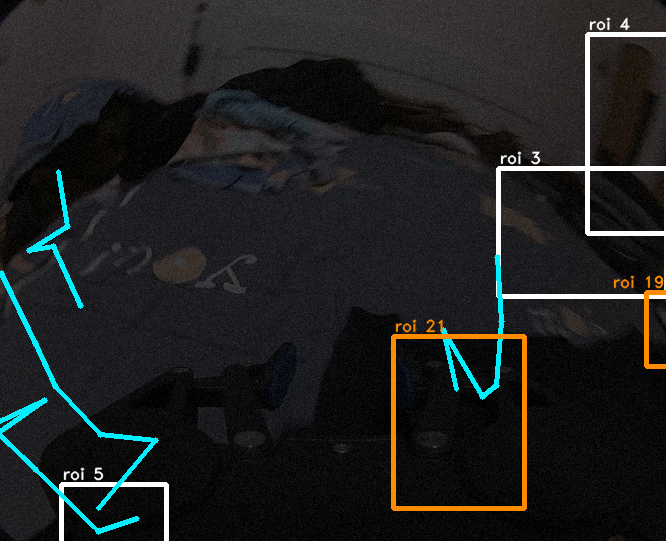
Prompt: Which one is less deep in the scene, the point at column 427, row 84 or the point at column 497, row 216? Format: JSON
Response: {"answer": "point at column 497, row 216"}

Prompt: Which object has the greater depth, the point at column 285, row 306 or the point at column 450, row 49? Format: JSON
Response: {"answer": "point at column 450, row 49"}

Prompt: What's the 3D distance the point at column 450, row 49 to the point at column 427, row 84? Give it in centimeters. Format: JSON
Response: {"answer_cm": 26.6}

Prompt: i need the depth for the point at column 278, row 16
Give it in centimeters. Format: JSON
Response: {"answer_cm": 114.2}

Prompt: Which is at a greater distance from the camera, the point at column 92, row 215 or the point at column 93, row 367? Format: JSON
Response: {"answer": "point at column 92, row 215"}

